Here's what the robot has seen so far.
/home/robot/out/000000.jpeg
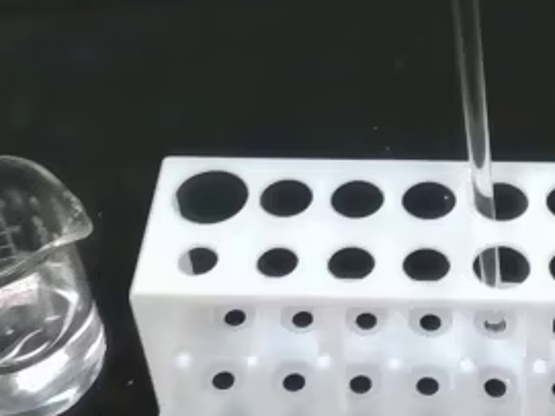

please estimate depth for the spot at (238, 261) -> 18.9 inches
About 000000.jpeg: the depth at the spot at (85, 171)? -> 25.2 inches
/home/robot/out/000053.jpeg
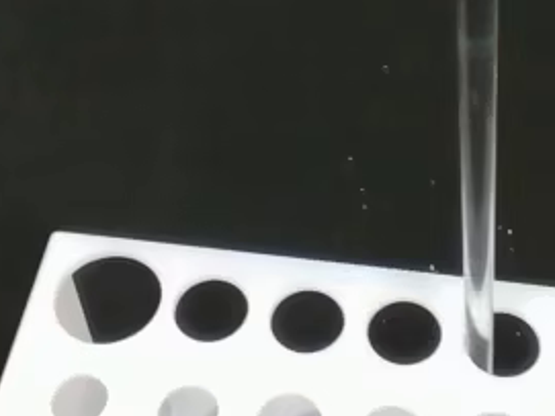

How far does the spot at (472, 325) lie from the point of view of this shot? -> 13.5 inches
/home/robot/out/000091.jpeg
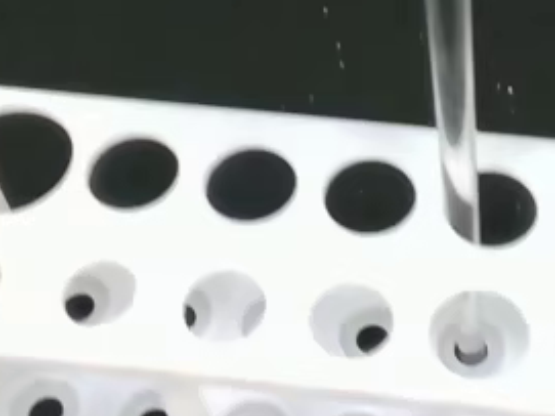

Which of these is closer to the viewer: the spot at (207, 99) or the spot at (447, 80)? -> The spot at (447, 80)
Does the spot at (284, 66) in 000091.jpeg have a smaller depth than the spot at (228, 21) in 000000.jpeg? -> Yes
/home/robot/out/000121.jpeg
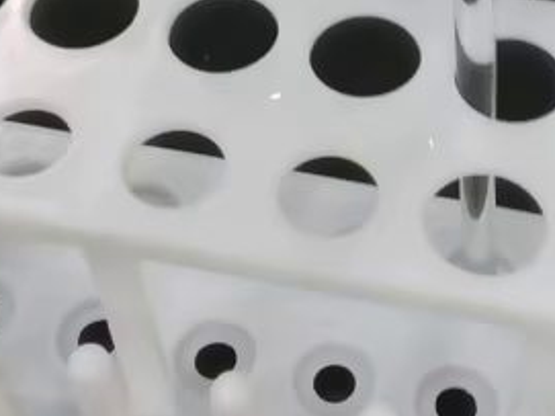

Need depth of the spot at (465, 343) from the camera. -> 11.6 inches
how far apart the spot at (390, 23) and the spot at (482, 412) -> 3.8 inches
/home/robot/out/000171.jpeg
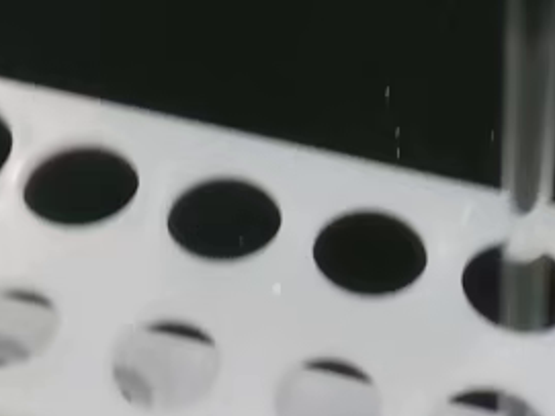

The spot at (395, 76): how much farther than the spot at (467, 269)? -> 5.9 inches
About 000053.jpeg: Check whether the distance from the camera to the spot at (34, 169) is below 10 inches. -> No
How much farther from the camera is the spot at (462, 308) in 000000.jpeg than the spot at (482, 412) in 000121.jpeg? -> 6.9 inches
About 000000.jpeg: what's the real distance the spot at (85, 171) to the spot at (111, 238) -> 1.9 inches
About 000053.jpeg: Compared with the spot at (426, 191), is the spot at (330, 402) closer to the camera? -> Yes
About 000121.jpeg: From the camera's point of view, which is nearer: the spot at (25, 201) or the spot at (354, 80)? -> The spot at (25, 201)
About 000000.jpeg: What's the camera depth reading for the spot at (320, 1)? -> 27.9 inches
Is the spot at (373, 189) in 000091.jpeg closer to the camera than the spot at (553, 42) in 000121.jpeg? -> No
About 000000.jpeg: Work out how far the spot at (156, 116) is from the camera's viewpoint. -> 26.0 inches
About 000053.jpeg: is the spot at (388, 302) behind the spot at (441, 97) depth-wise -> No
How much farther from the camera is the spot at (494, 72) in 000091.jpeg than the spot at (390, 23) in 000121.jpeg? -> 6.8 inches
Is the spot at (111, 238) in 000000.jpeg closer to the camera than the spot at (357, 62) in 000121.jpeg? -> No
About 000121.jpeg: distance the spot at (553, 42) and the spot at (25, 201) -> 4.0 inches
